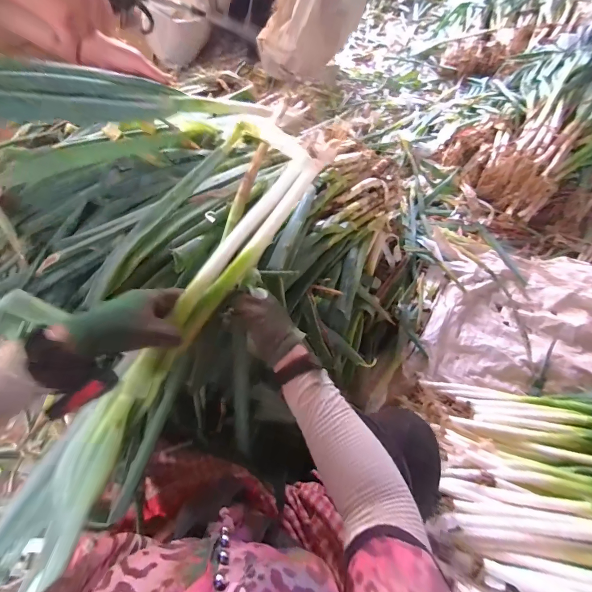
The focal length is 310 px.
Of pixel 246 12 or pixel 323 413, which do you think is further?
pixel 246 12

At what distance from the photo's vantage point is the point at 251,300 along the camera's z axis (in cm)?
41.5

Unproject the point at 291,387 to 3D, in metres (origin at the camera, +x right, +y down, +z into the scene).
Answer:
(-0.008, 0.120, 0.407)

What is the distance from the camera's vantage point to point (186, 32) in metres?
1.766

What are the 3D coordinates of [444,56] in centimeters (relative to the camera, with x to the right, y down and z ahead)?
(90.7, -147.7, 190.0)

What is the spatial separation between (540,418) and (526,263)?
61.1 centimetres

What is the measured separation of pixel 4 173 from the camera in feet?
1.735

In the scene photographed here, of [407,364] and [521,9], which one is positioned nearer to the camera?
[407,364]

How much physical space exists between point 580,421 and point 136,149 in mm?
1217

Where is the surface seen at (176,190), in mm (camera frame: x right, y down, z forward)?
(-207, -180, 510)

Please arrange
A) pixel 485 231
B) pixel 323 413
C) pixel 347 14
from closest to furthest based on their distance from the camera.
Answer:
1. pixel 323 413
2. pixel 485 231
3. pixel 347 14

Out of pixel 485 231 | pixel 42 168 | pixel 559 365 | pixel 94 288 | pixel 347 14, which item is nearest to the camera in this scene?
pixel 94 288

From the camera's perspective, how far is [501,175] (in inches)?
48.04

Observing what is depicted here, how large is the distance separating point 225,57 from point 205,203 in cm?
193.8

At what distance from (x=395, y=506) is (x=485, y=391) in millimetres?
794

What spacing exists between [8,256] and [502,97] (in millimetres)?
1965

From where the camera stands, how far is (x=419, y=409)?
2.742 feet

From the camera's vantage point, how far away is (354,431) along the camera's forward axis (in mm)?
376

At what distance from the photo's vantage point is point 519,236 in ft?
4.195

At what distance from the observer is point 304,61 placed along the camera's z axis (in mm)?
1702

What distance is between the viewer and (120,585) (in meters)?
0.238

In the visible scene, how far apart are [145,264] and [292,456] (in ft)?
1.285
